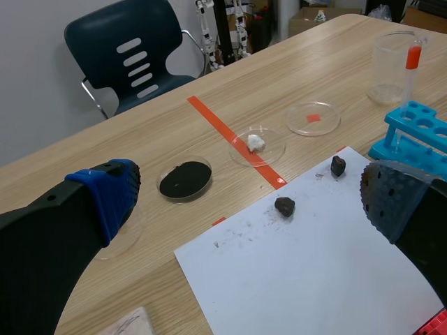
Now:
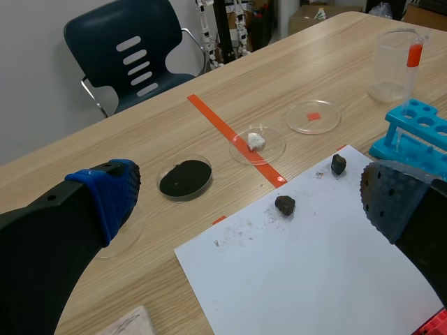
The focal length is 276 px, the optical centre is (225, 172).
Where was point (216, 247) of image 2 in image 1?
[216, 248]
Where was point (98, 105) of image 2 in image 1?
[99, 106]
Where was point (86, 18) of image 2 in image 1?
[86, 20]
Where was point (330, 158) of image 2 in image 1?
[329, 159]
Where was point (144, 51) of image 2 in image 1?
[144, 53]
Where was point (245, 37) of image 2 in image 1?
[245, 39]
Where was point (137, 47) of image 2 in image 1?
[137, 48]
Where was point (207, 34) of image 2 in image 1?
[207, 36]
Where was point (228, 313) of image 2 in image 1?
[227, 314]
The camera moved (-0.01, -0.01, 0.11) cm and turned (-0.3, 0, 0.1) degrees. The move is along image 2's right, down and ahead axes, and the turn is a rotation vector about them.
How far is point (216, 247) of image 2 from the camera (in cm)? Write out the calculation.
Match in image 1: (216, 248)
Lens distortion: small
Corrected for the turn = (216, 248) rotated by (0.3, 0, -0.1) degrees = (216, 246)
Disparity in y = 246 - 247 = -1 px, too small to triangulate
Depth by eye ≈ 34.1 cm
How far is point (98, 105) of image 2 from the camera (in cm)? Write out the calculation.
Match in image 1: (99, 106)
Lens distortion: small
Corrected for the turn = (99, 106) rotated by (0.3, 0, -0.1) degrees = (99, 105)
Disparity in x = 99 - 98 = 1 px, too small to triangulate
Depth by eye ≈ 102.6 cm
